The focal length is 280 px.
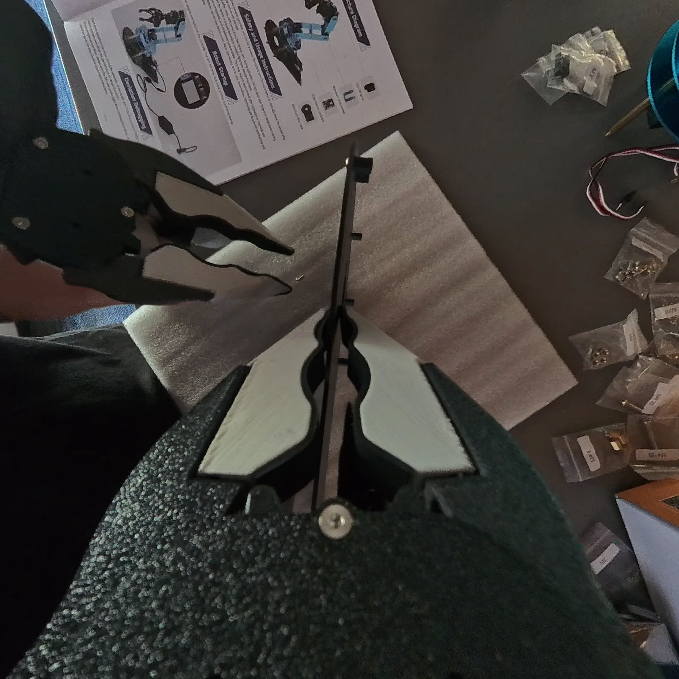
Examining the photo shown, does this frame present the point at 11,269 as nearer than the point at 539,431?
Yes

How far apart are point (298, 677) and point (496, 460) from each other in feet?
0.175

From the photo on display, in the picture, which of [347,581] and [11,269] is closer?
[347,581]

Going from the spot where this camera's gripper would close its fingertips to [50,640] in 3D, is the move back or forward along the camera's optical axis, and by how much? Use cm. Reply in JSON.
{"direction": "back", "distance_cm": 11.0}

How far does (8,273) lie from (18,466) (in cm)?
11.4

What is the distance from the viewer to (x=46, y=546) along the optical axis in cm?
16.2

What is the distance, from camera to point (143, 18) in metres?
0.276

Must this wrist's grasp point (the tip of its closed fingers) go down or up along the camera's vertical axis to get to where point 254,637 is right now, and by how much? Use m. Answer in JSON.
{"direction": "down", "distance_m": 0.056}

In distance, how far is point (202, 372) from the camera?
26.3 cm

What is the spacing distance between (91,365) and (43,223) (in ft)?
0.487

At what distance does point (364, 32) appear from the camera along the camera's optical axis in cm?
27.0

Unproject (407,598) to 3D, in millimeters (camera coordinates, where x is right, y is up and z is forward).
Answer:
(10, -39, 43)

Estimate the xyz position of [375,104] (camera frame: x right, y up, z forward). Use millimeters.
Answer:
(34, 222, 269)

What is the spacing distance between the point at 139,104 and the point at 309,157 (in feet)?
0.575

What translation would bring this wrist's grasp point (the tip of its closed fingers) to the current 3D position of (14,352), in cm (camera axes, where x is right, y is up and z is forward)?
(-24.2, -2.5, 6.0)

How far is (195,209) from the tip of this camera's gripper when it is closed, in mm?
122

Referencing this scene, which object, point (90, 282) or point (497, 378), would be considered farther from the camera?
point (497, 378)

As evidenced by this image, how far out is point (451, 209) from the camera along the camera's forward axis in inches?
10.31

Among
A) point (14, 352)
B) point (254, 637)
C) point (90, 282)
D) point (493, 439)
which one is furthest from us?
point (14, 352)

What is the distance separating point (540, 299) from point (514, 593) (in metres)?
0.276

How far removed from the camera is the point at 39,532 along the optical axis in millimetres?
162

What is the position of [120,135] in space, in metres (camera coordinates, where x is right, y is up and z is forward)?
(-0.211, 0.197, 0.275)

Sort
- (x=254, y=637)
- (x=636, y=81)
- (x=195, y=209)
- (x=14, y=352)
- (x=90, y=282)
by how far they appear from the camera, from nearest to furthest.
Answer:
(x=254, y=637), (x=90, y=282), (x=195, y=209), (x=14, y=352), (x=636, y=81)

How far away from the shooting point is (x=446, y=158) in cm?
26.5

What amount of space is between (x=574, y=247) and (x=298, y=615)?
332 mm

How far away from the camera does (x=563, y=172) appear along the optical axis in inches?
10.26

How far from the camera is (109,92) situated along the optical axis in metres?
0.277
